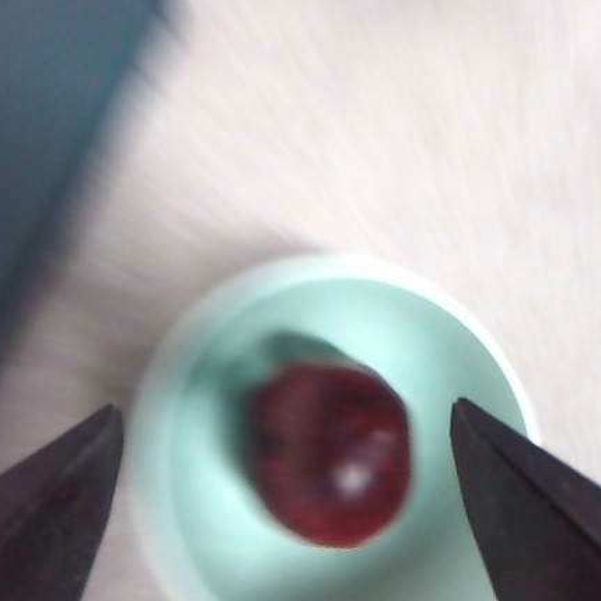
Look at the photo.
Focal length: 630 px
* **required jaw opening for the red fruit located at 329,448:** 0.053 metres
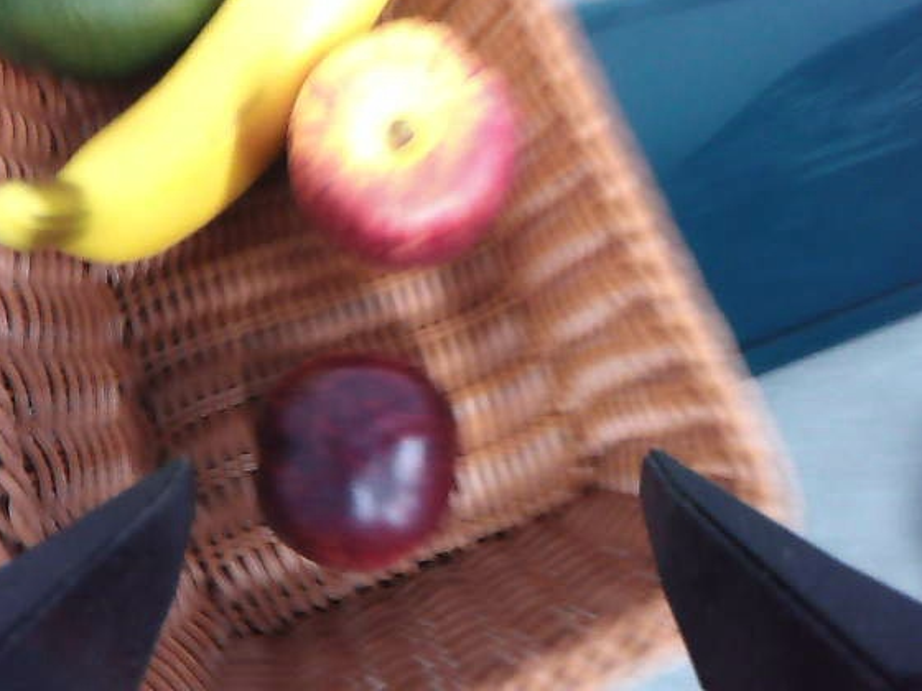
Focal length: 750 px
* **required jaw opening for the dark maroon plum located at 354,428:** 0.052 metres
